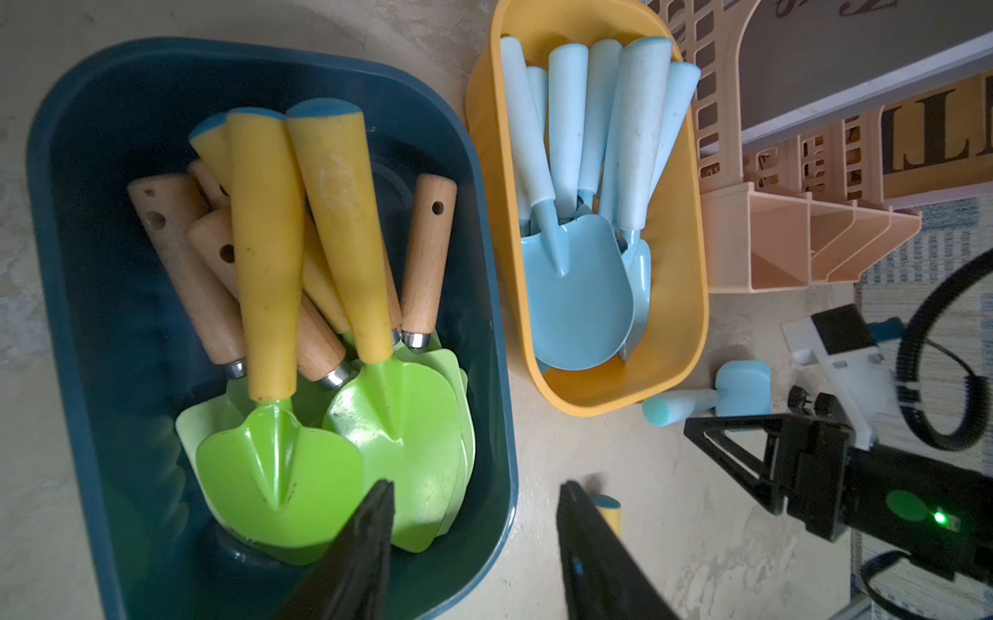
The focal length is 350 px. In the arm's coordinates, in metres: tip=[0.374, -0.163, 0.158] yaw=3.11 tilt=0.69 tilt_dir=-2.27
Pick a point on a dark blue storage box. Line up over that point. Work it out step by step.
Dark blue storage box: pixel (119, 114)
Going straight down, the gripper lands at: (399, 416)
Offset right in the picture ≈ -0.109 m
Offset up in the picture ≈ 0.120 m
Picture right, in the arm's axes = (cos(yaw), sin(yaw)) = (cos(3.11), sin(3.11)) = (-1.000, 0.032)
Picture up, in the arm's axes = (-sin(yaw), cos(yaw)) = (-0.032, -1.000)
Move = offset right · picture right + offset up · picture up = -0.109 · (-1.000, 0.032) + 0.120 · (-0.032, -1.000) = (0.105, -0.123) m
Target = tip + move = (0.374, -0.163) + (0.105, -0.123) = (0.479, -0.286) m
Distance to move = √(0.105² + (-0.123)²) = 0.162 m
Lined up to begin with (within 0.02 m)? 0.162 ≥ 0.02, so no
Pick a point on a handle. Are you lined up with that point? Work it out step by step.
Handle: pixel (326, 123)
Going straight down, the gripper lands at: (399, 416)
Offset right in the picture ≈ -0.039 m
Offset up in the picture ≈ 0.106 m
Picture right, in the arm's axes = (cos(yaw), sin(yaw)) = (cos(3.11), sin(3.11)) = (-1.000, 0.032)
Picture up, in the arm's axes = (-sin(yaw), cos(yaw)) = (-0.032, -1.000)
Move = offset right · picture right + offset up · picture up = -0.039 · (-1.000, 0.032) + 0.106 · (-0.032, -1.000) = (0.036, -0.107) m
Target = tip + move = (0.374, -0.163) + (0.036, -0.107) = (0.410, -0.270) m
Distance to move = √(0.036² + (-0.107)²) = 0.113 m
Lined up (within 0.02 m)? 0.113 ≥ 0.02, so no
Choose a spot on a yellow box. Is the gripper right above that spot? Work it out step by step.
Yellow box: pixel (546, 24)
Going straight down, the gripper lands at: (399, 416)
Offset right in the picture ≈ 0.083 m
Offset up in the picture ≈ 0.215 m
Picture right, in the arm's axes = (cos(yaw), sin(yaw)) = (cos(3.11), sin(3.11)) = (-1.000, 0.032)
Picture up, in the arm's axes = (-sin(yaw), cos(yaw)) = (-0.032, -1.000)
Move = offset right · picture right + offset up · picture up = 0.083 · (-1.000, 0.032) + 0.215 · (-0.032, -1.000) = (-0.090, -0.212) m
Target = tip + move = (0.374, -0.163) + (-0.090, -0.212) = (0.284, -0.375) m
Distance to move = √((-0.090)² + (-0.212)²) = 0.230 m
Lined up (within 0.02 m)? 0.230 ≥ 0.02, so no
